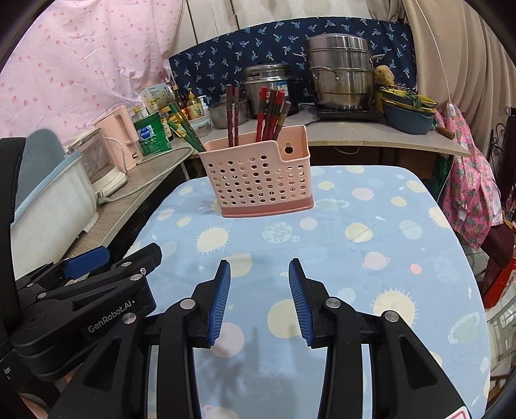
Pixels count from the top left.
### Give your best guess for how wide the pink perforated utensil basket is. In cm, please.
For the pink perforated utensil basket, the width is 18.0 cm.

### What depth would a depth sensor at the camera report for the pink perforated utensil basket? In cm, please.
The distance from the camera to the pink perforated utensil basket comes out to 34.5 cm.

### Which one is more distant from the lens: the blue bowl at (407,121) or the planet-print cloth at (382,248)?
Of the blue bowl at (407,121) and the planet-print cloth at (382,248), the more remote from the camera is the blue bowl.

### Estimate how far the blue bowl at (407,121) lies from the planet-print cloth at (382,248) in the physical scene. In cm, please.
The distance separating the planet-print cloth at (382,248) and the blue bowl at (407,121) is roughly 56.7 cm.

